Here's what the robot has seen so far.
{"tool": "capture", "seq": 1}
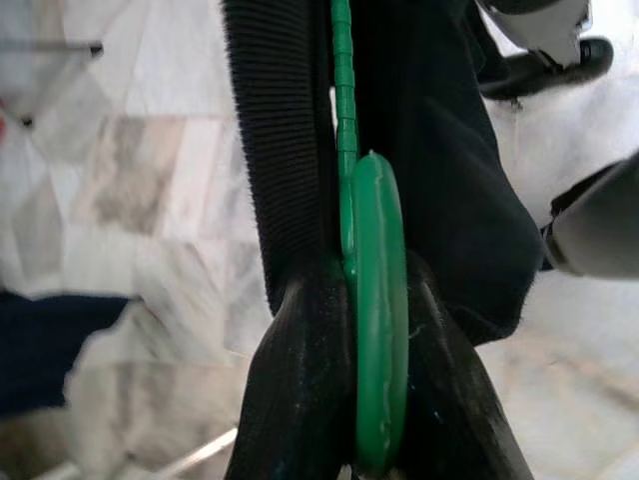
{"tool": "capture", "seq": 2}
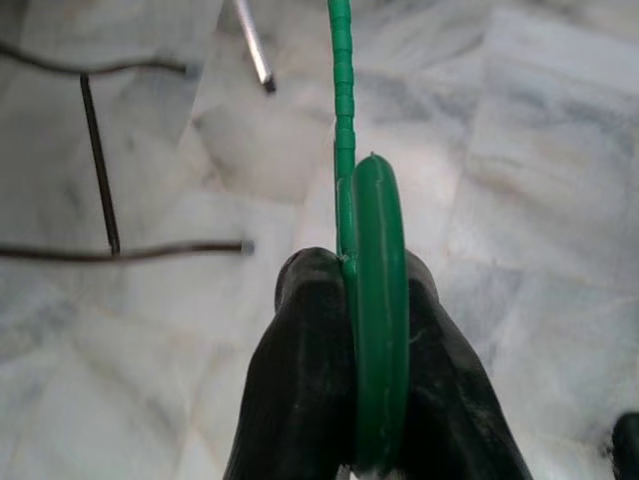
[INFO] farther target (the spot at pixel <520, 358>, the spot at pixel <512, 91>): The spot at pixel <512, 91>.
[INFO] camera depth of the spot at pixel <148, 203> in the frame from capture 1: 41.5 inches.
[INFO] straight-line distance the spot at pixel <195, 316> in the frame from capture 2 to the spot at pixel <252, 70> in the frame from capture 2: 21.7 inches.
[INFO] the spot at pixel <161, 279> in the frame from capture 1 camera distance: 41.3 inches.
